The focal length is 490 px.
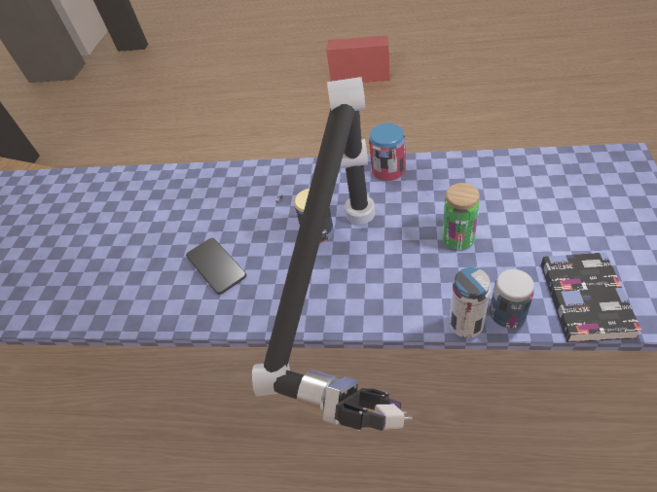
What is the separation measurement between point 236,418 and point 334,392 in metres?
0.909

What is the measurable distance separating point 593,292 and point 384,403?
452 mm

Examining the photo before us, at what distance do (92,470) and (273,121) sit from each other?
5.697 feet

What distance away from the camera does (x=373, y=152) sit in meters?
1.167

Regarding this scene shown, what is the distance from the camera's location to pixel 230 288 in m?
1.071

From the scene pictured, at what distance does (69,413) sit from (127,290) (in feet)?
2.681

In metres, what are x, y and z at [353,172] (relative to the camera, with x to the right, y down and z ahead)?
(0.053, -0.155, 1.033)

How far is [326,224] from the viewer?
108.4 centimetres

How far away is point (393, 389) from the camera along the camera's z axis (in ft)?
5.111

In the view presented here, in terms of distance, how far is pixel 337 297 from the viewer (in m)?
1.022

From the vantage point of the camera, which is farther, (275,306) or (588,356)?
(588,356)

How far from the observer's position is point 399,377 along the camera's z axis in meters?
1.579

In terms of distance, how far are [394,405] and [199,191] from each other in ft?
2.585

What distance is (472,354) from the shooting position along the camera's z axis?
5.232 feet

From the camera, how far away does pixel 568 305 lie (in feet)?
2.969

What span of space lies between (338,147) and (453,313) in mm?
362

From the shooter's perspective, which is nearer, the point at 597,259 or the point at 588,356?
the point at 597,259

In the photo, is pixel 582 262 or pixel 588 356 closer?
pixel 582 262

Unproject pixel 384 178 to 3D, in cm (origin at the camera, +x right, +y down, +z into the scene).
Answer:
(13.9, -16.7, 120.9)

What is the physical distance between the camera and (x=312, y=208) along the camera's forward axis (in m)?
0.816

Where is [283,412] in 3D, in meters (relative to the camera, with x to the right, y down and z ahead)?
(-0.139, 0.518, 1.560)
